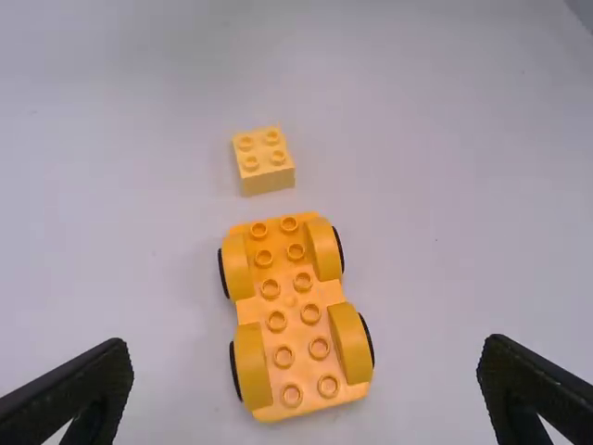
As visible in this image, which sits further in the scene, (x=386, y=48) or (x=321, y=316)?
(x=386, y=48)

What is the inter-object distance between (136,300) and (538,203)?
24.5 cm

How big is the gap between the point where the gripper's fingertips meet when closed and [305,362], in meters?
0.07

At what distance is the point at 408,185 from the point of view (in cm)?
23.1

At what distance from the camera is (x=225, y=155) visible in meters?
0.24

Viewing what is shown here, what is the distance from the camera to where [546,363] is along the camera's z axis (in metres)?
0.07

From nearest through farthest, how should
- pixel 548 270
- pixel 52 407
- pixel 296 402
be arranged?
pixel 52 407 → pixel 296 402 → pixel 548 270

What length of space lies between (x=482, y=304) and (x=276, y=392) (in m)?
0.12

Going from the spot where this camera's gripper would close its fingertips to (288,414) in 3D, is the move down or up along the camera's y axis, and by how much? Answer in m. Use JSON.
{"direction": "down", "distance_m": 0.044}

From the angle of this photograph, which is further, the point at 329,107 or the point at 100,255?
the point at 329,107

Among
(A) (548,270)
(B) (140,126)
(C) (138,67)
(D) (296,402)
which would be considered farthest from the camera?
(C) (138,67)

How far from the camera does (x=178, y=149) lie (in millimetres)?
246

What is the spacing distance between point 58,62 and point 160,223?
192 millimetres

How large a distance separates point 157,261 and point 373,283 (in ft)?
0.40

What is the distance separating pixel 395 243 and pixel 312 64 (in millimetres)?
170

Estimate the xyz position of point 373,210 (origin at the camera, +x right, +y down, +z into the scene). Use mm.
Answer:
(42, -9, 221)

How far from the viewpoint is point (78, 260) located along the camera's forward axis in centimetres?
20.4

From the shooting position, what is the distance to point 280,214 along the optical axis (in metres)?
0.22

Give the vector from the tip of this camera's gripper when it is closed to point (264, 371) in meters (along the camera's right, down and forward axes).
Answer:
(-0.017, 0.024, 0.051)

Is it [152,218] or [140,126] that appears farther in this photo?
[140,126]

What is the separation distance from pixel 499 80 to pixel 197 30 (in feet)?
0.84

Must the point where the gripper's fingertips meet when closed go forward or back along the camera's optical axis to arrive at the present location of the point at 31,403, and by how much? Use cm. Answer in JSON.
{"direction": "back", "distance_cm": 3.3}

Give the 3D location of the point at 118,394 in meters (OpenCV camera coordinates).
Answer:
(-0.046, 0.042, 0.089)

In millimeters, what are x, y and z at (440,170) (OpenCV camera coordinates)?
(90, -37, 238)

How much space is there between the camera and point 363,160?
24.2 centimetres

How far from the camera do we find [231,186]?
0.23m

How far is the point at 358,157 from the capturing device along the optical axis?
243mm
